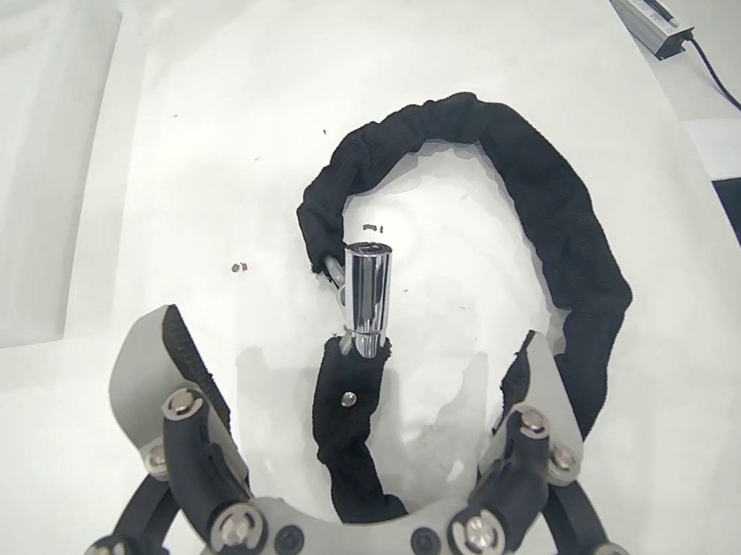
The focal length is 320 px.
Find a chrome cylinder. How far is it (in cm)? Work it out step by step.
Position in the image: (367, 260)
Opposite edges: (345, 298), (388, 301)
Apparent size = sqrt((388 - 345)^2 + (301 - 298)^2) = 43 px
Actual size ≈ 1.5 cm
Distance = focal length * actual size / apparent size = 320 * 1.5 / 43 = 11.2 cm
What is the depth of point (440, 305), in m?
0.17
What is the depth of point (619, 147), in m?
0.19
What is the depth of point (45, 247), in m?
0.18
